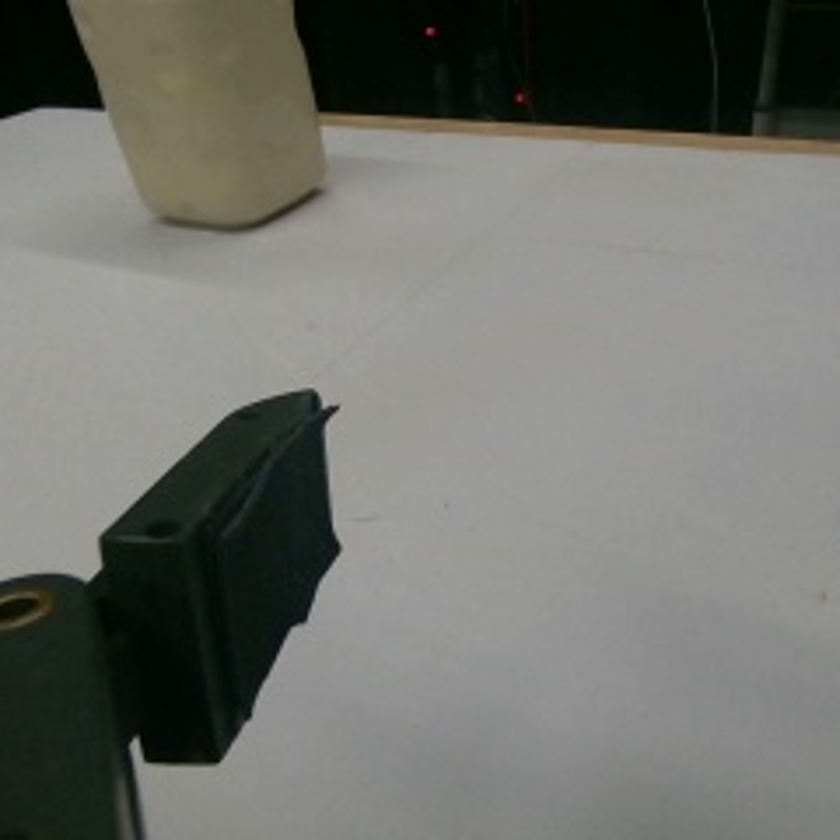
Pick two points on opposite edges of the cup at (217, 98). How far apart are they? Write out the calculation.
Real size ≈ 9.7 cm
Edges: (112, 125), (309, 76)
Size in pixels = √((309 - 112)² + (125 - 76)²) = 203 px
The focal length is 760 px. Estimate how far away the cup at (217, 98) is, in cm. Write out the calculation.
Distance from the camera = focal length × real size / size in pixels = 760 × 9.7 / 203 = 36.3 cm
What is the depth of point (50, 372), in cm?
28.1
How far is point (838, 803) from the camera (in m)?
0.137
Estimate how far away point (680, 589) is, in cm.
17.9
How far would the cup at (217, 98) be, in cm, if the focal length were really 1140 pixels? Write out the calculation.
Distance from the camera = focal length × real size / size in pixels = 1140 × 9.7 / 203 = 54.5 cm
